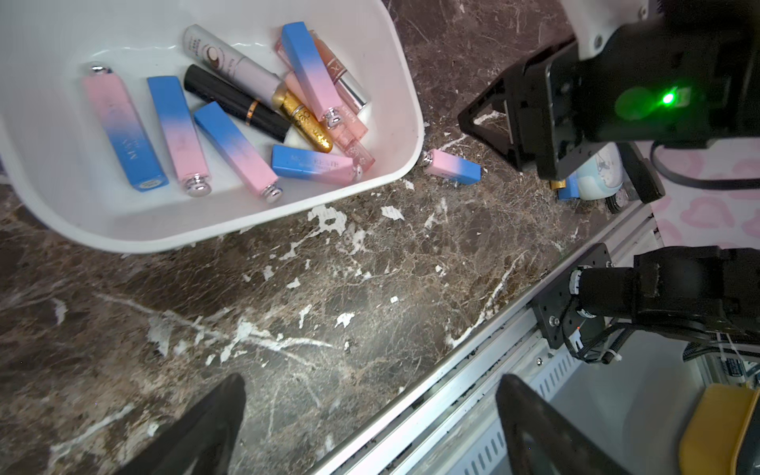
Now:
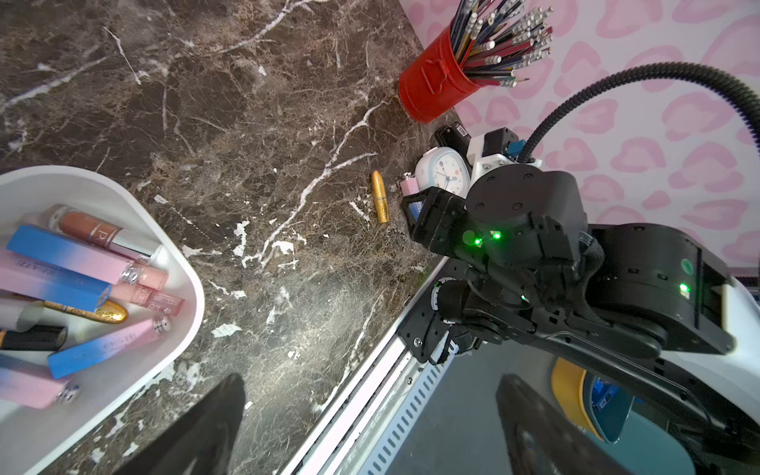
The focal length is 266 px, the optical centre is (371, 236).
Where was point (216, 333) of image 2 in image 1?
[384, 211]
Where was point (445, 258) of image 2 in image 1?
[585, 246]
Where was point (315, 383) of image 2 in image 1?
[453, 313]
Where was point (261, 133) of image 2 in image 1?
[452, 56]
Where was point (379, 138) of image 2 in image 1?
hidden
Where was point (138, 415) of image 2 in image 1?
[307, 253]
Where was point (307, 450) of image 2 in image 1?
[433, 383]
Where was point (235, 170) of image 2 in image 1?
[428, 76]
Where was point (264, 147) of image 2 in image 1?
[452, 68]
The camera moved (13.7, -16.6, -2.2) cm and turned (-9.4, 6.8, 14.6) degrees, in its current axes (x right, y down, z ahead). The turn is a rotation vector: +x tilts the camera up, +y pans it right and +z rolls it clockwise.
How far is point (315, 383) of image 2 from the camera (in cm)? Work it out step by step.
Match in image 1: (453, 313)
Lens distortion: small, but non-square pixels can throw off triangulation
Depth ≈ 33.8 cm
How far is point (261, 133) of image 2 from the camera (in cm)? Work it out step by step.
Match in image 1: (452, 56)
Lens distortion: small, but non-square pixels can throw off triangulation
Depth ≈ 33.0 cm
